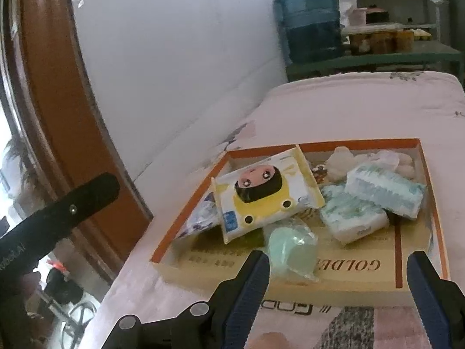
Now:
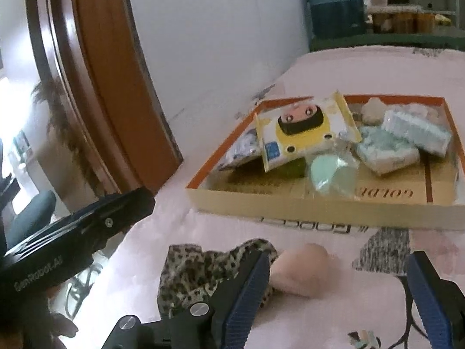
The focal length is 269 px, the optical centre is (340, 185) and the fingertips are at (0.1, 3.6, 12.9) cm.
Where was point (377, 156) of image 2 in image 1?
[339, 226]
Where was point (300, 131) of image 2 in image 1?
[258, 197]
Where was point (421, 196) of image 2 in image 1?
[389, 267]
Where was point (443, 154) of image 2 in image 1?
[414, 217]
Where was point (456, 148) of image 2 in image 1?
[429, 205]
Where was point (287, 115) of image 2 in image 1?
[244, 180]
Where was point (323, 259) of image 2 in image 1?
[282, 345]
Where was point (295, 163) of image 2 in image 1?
[255, 234]
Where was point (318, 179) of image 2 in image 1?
[275, 258]
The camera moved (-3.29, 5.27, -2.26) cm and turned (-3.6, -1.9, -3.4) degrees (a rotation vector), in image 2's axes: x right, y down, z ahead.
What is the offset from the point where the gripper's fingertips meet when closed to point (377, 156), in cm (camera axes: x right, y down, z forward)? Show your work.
Match in image 1: (339, 226)
Lens distortion: small
With the camera's turn undone = (339, 226) rotated by (3.6, 1.9, 3.4) degrees = (346, 209)
Disparity in y = 209 - 156 = 53 px
Pixels from centre = 209 - 185 = 24 px
Depth = (focal length × move down - pixels from centre × move ahead) / disparity = (269 × 5.27 - 24 × (-2.26)) / 53 = (1417.63 - (-54.24)) / 53 = 1471.87 / 53 = 27.8 cm
Right of the camera = (x - centre x) × depth / focal length = (377 - 340) × 27.8 / 269 = 3.8 cm
Down from the camera = (y - centre y) × depth / focal length = (156 - 185) × 27.8 / 269 = -3.0 cm
From the fingertips = (right, down, depth) - fingertips = (3.8, -3.0, 27.8) - (0.1, 3.6, 12.9) = (3.7, -6.6, 14.9) cm
Between the fingers? no
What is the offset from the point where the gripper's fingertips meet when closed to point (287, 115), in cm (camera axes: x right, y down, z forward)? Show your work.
Match in image 1: (244, 180)
Lens distortion: small
With the camera's turn undone = (244, 180) rotated by (3.6, 1.9, 3.4) degrees = (255, 158)
Disparity in y = 158 - 115 = 43 px
Pixels from centre = 158 - 185 = -27 px
Depth = (focal length × move down - pixels from centre × move ahead) / disparity = (269 × 5.27 - (-27) × (-2.26)) / 43 = (1417.63 - 61.02) / 43 = 1356.61 / 43 = 31.5 cm
Right of the camera ≈ -6.5 cm
Down from the camera ≈ -8.5 cm
From the fingertips = (right, down, depth) - fingertips = (-6.5, -8.5, 31.5) - (0.1, 3.6, 12.9) = (-6.6, -12.1, 18.6) cm
Between the fingers? no
